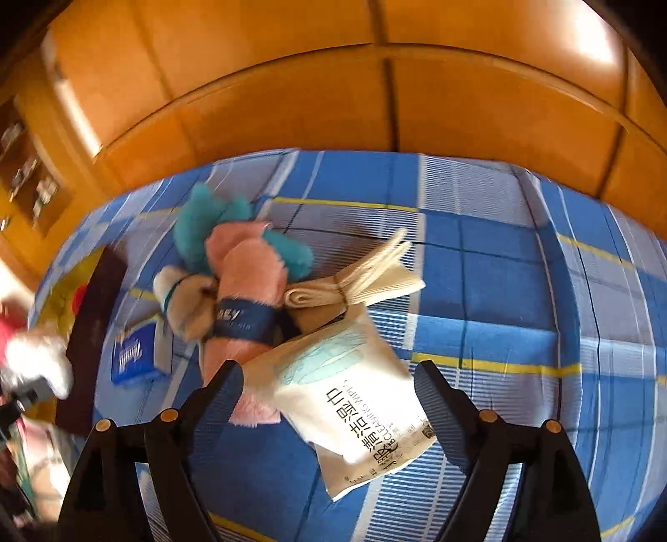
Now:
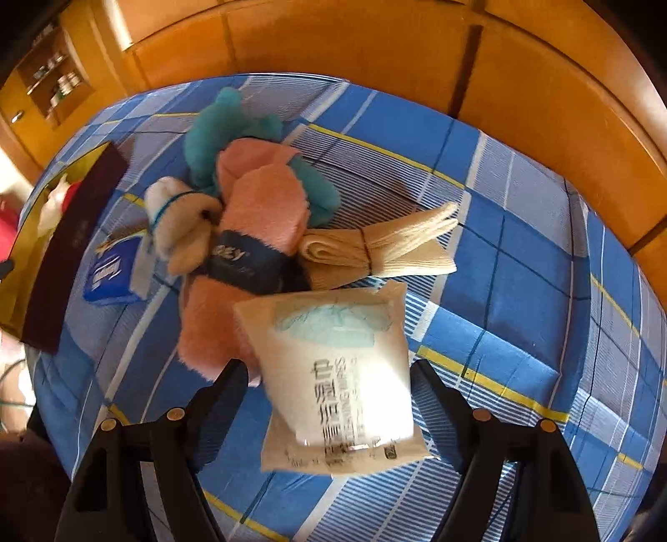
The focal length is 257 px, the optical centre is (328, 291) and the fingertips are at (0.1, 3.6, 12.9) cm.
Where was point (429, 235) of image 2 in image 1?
[389, 261]
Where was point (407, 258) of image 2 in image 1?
[377, 286]
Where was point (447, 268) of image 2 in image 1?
[416, 286]
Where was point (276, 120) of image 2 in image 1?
[245, 201]
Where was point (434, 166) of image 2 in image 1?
[386, 201]
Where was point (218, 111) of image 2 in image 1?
[197, 206]
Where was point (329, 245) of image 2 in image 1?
[306, 291]
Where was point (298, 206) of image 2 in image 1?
[276, 266]
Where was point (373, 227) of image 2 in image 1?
[345, 270]
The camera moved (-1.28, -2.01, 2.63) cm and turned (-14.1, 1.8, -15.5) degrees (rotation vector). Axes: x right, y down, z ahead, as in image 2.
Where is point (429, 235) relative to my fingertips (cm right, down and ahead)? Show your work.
In image 1: (389, 261)
Lens distortion: too large to triangulate
Depth by eye ≈ 14.0 cm
Right of the camera ≈ 6.0 cm
Down from the camera ≈ -3.3 cm
From the fingertips = (right, down, depth) - fingertips = (6.0, -3.3, 14.0) - (0.1, 3.6, 12.9) = (5.9, -6.9, 1.1) cm
Would the fingertips close on that exact spot? no
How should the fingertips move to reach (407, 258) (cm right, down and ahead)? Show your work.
In image 1: (377, 286)
Lens distortion: too large to triangulate
Depth by eye ≈ 14.8 cm
Right of the camera ≈ 4.8 cm
Down from the camera ≈ -2.0 cm
From the fingertips = (right, down, depth) - fingertips = (4.8, -2.0, 14.8) - (0.1, 3.6, 12.9) = (4.7, -5.6, 1.9) cm
Would the fingertips close on that exact spot? no
